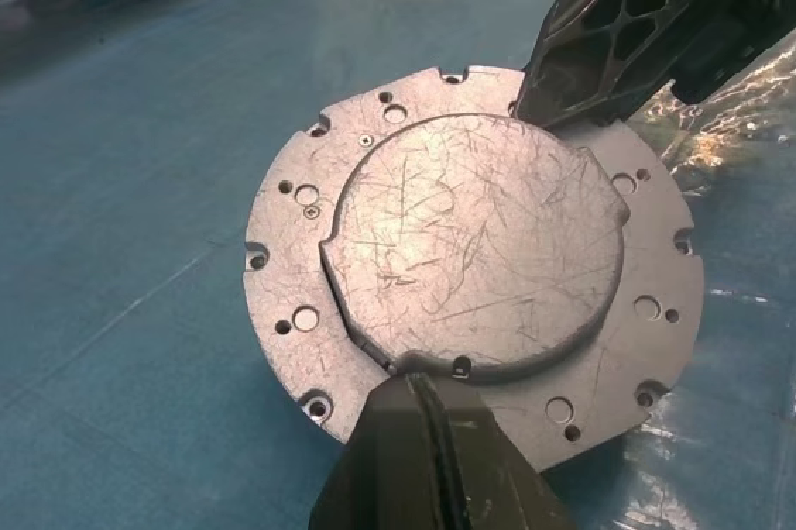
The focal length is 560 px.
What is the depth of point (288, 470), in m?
0.131
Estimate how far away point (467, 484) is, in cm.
6.5
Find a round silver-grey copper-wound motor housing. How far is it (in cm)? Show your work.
Pixel: (436, 236)
Edges: (249, 228), (701, 295)
Apparent size = sqrt((701 - 249)^2 + (295 - 228)^2) = 457 px
Real size: about 9.4 cm
Depth = focal length * real size / apparent size = 560 * 9.4 / 457 = 11.5 cm
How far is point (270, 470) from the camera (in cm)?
13.2
